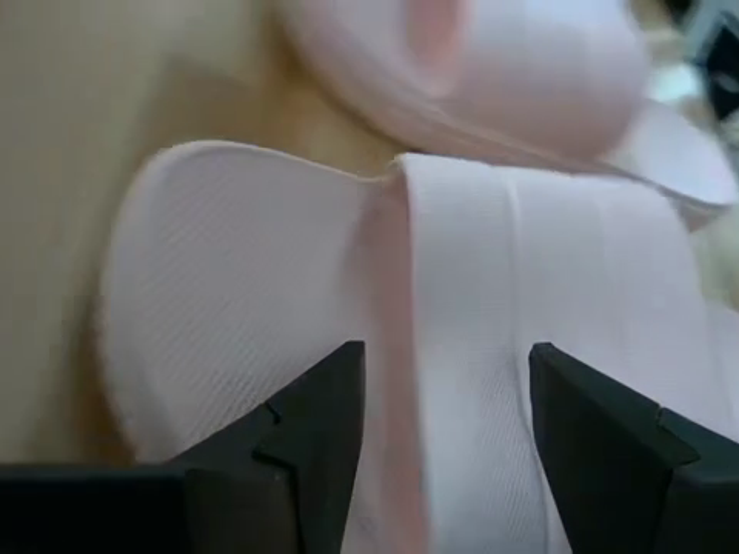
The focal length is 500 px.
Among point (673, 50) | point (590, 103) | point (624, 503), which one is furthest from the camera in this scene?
point (673, 50)

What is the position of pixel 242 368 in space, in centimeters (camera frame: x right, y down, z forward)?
(-2.7, 2.0, 10.9)

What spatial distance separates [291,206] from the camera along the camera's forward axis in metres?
0.129

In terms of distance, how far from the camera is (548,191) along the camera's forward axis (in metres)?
0.133

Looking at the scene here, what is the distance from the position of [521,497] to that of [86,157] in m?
0.125

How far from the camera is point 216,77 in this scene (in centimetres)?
15.3

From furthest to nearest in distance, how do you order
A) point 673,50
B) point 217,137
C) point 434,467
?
point 673,50 > point 217,137 > point 434,467

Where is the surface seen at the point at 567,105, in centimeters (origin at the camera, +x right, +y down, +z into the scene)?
(6.7, -5.8, 16.5)

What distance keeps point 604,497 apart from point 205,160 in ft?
0.353

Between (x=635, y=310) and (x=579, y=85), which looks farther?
(x=579, y=85)

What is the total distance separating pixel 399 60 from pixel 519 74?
0.128ft

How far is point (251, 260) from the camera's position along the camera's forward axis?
0.119 m

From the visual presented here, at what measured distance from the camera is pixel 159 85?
0.465ft

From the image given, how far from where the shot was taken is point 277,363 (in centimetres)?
11.2

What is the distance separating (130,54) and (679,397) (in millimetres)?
174

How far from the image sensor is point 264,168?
0.130m

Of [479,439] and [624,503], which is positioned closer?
[624,503]

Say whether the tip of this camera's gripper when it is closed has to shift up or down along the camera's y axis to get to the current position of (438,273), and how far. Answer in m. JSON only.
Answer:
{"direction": "up", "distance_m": 0.021}

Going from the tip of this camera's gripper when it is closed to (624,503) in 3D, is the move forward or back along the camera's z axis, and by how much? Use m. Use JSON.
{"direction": "back", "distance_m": 0.044}

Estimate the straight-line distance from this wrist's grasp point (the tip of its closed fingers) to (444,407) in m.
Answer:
0.009

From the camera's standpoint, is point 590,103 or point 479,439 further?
point 590,103

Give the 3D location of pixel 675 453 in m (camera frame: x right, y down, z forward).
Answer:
(0.038, 0.022, 0.058)

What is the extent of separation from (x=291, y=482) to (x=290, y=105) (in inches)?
5.15

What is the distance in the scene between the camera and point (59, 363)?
0.335 ft

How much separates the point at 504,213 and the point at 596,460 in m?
0.067

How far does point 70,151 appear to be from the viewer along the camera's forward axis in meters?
0.121

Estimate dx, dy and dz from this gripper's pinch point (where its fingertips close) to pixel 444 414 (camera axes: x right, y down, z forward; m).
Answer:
(-0.003, 0.009, -0.006)
